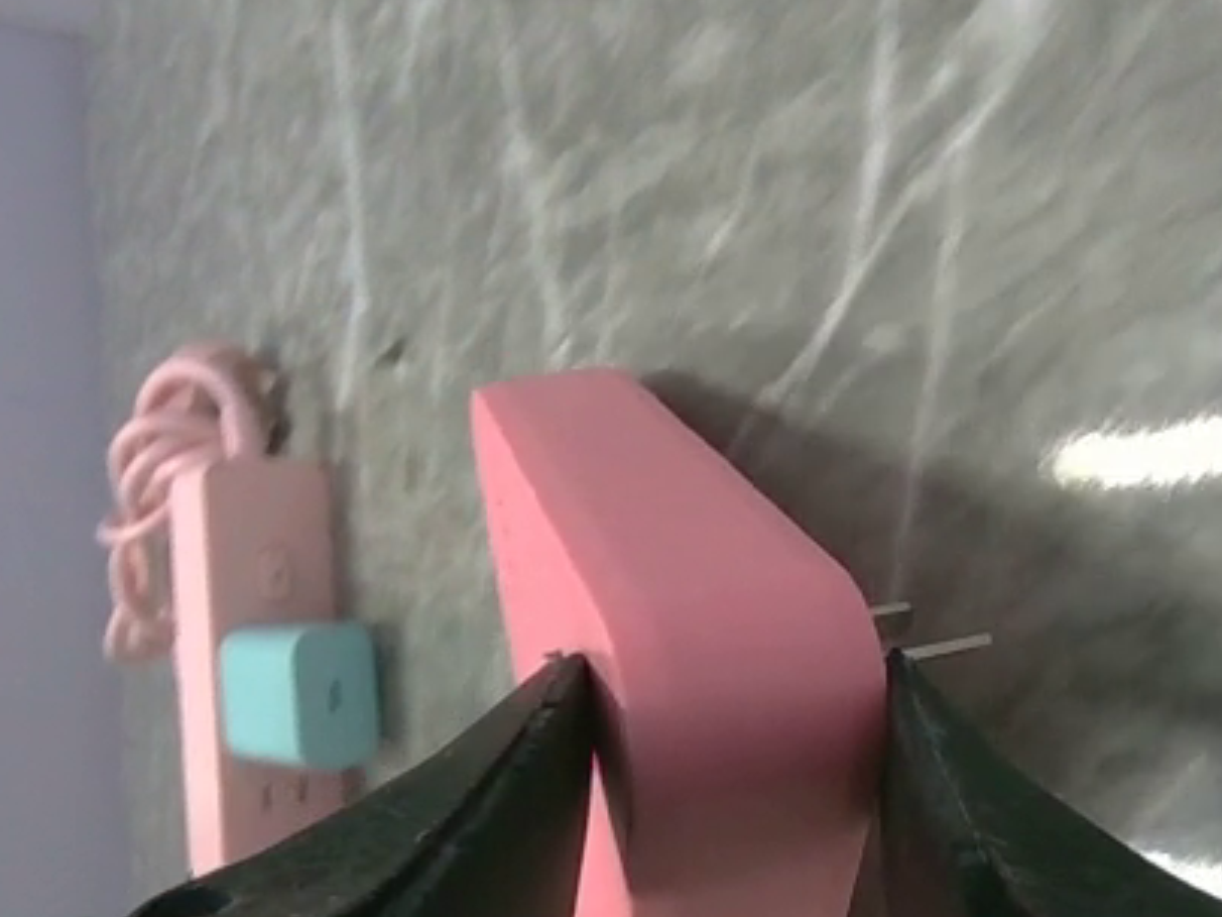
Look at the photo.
### Is the teal block-shaped plug skinnier than 4 in?
a. No
b. Yes
b.

### Horizontal direction for moving the pink triangular socket block at (724, 627) to the teal block-shaped plug? (left/right)
a. left
b. right
a.

### Moving the pink triangular socket block at (724, 627) toward the pink power strip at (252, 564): is that a move to the left or to the right in this view?
a. left
b. right
a.

### In camera depth, does carrying the pink triangular socket block at (724, 627) to the teal block-shaped plug take it farther from the lens or closer to the lens?
a. farther
b. closer
a.

### The pink triangular socket block at (724, 627) stays put while the pink power strip is moved to it. Is that move closer to the camera or farther from the camera?
a. closer
b. farther
a.

